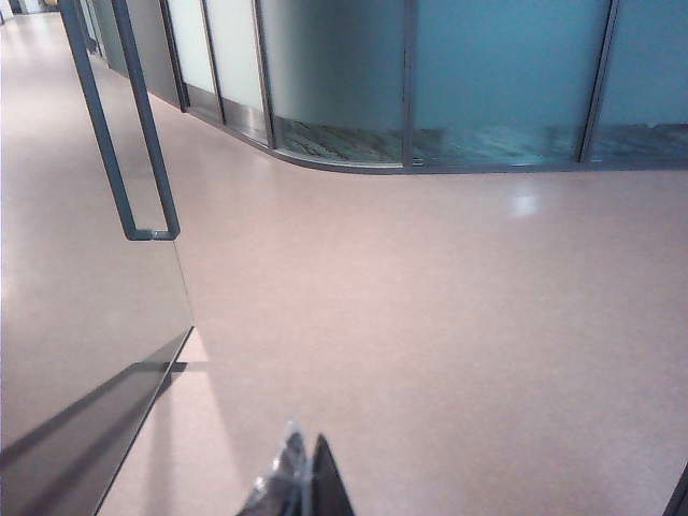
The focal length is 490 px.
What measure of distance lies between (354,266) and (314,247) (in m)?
0.22

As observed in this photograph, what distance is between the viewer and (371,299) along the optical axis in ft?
5.45

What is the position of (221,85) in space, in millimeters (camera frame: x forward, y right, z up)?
(2934, -785, 1042)

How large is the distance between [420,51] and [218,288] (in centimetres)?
143.4

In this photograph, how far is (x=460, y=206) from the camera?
2.26m

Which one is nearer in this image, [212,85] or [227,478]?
[227,478]

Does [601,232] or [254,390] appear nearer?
[254,390]

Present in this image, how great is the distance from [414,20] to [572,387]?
1705mm

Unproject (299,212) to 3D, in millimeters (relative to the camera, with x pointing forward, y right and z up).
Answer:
(2260, -250, 218)

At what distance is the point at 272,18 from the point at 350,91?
0.50 metres

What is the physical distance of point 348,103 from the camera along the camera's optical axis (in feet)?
8.03

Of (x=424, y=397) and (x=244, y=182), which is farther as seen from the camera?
(x=244, y=182)

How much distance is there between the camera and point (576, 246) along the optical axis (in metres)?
1.91

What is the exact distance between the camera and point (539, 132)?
244.9 cm

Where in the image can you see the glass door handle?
(141, 141)

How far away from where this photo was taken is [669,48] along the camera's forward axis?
2.16 meters

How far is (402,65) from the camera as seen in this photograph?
2301 mm

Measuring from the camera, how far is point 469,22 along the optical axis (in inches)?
86.04
